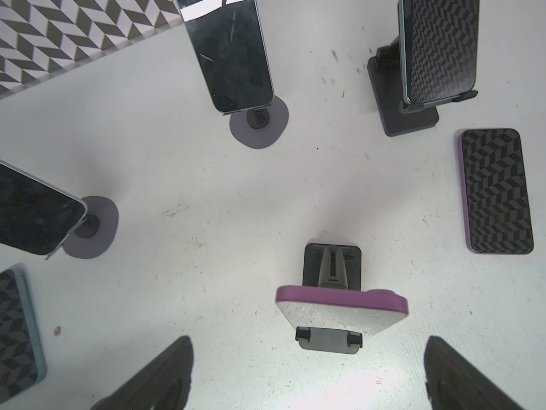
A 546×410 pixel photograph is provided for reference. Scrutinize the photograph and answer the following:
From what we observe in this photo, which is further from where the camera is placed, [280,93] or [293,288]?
[280,93]

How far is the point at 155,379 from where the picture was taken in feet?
0.24

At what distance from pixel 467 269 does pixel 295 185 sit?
22.8 cm

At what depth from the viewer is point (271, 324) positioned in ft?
0.91

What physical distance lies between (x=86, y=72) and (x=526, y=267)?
69.7 centimetres

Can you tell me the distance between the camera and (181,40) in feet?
1.37

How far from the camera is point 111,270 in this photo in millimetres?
349

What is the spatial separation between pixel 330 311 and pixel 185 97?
375 mm

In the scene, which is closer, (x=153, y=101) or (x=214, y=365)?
(x=214, y=365)

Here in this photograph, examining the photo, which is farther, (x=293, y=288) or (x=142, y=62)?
(x=142, y=62)

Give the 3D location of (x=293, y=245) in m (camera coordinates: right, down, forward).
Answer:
(0.030, 0.050, 0.291)

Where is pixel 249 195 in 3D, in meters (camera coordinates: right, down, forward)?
(-0.028, -0.010, 0.322)

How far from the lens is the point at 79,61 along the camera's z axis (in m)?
0.47

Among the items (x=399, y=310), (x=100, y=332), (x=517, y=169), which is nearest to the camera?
(x=399, y=310)

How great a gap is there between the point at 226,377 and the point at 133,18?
53.5 cm

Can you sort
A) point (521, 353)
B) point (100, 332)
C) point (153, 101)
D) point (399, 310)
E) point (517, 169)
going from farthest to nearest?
point (153, 101), point (100, 332), point (517, 169), point (521, 353), point (399, 310)

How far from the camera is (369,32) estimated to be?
33.5cm

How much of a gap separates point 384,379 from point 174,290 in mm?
277

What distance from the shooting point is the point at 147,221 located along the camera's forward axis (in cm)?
35.2

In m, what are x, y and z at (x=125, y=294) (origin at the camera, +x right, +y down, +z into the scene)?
(-0.196, 0.115, 0.336)

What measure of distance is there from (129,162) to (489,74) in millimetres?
527

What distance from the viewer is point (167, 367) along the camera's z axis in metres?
0.08

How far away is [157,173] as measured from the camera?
1.205 feet
